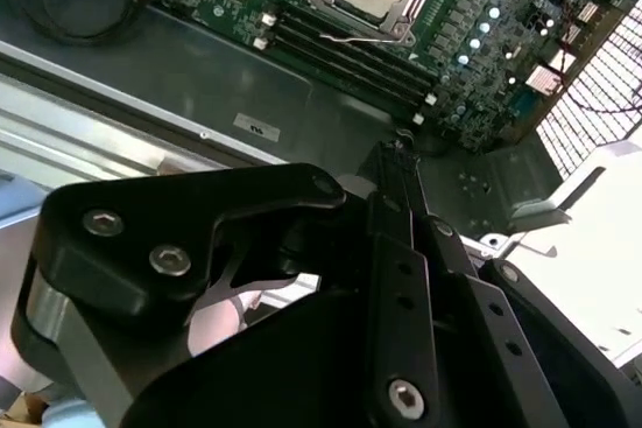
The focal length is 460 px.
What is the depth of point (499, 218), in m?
0.305
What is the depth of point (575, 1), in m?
0.337
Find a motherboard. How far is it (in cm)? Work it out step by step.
Pixel: (449, 26)
Edges: (227, 37), (583, 37)
Apparent size = 583 - 227 = 356 px
Actual size ≈ 27.6 cm
Distance = focal length × actual size / apparent size = 460 × 27.6 / 356 = 35.7 cm
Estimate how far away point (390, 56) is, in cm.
37.3
